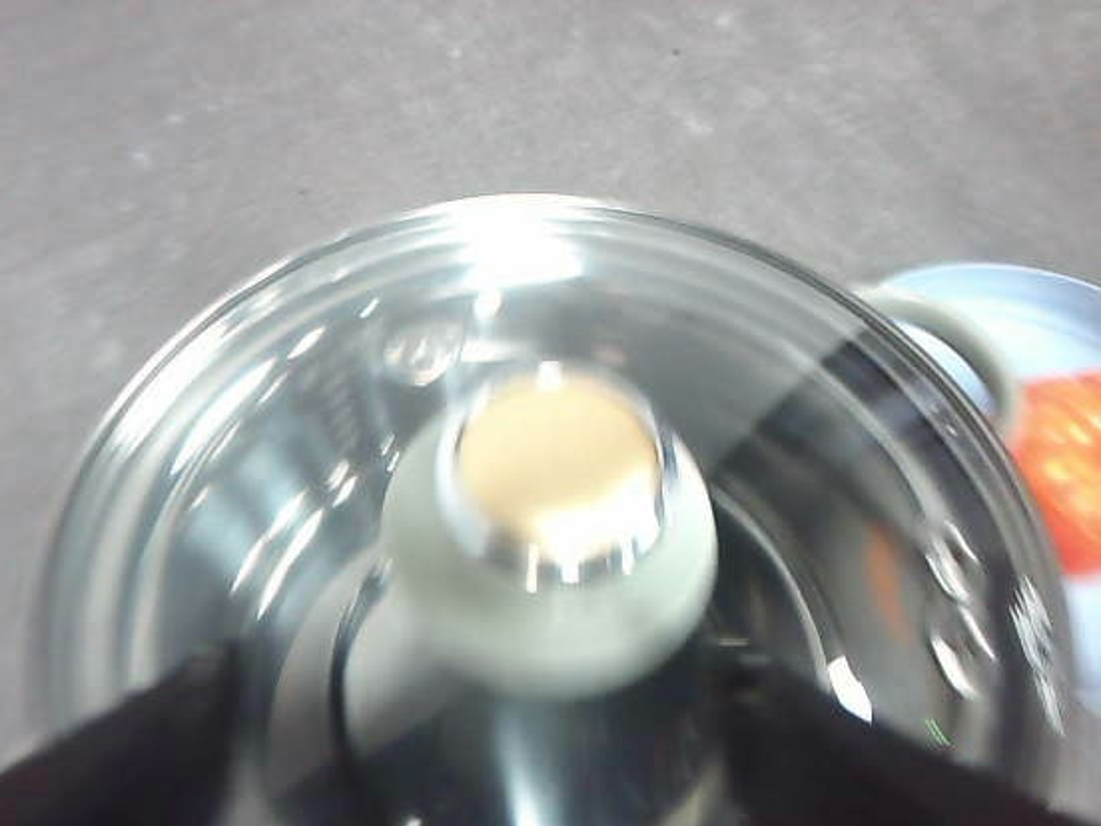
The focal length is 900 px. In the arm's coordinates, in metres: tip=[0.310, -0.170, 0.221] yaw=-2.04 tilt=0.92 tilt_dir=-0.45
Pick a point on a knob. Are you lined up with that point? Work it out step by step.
Knob: pixel (547, 535)
Going straight down, the gripper lands at: (484, 786)
Error right in the image ≈ 0.011 m
Error up in the image ≈ 0.026 m
Image right, in the arm's axes = (cos(yaw), sin(yaw)) = (cos(-2.04), sin(-2.04)) = (-0.452, -0.892)
Image up, in the arm's axes = (-sin(yaw), cos(yaw)) = (0.892, -0.452)
Move = error right × image right + error up × image up = 0.011 × (-0.452, -0.892) + 0.026 × (0.892, -0.452) = (0.018, -0.022) m
Target = tip + move = (0.310, -0.170) + (0.018, -0.022) = (0.328, -0.192) m
Distance to move = √(0.018² + (-0.022)²) = 0.028 m
Lined up (within 0.02 m)? 0.028 ≥ 0.02, so no
